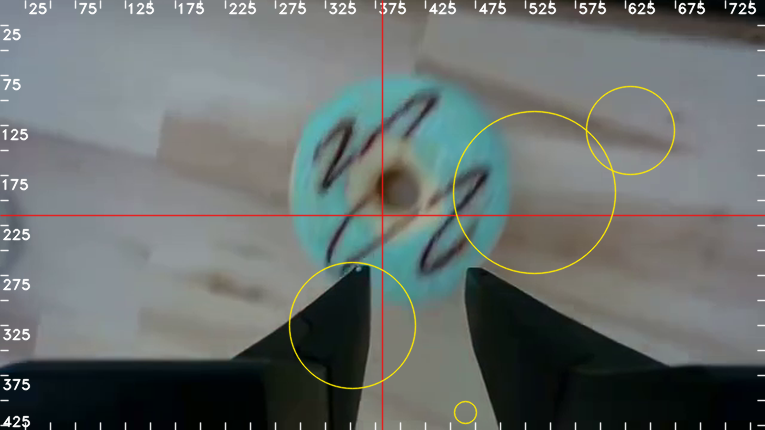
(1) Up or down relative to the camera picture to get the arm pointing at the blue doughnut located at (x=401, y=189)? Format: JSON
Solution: {"result": "up"}
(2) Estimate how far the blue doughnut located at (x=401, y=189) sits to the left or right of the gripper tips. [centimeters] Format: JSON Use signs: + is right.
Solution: {"right_cm": -0.5}
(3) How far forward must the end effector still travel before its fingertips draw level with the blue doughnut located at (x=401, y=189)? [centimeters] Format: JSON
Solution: {"result_cm": 4.0}
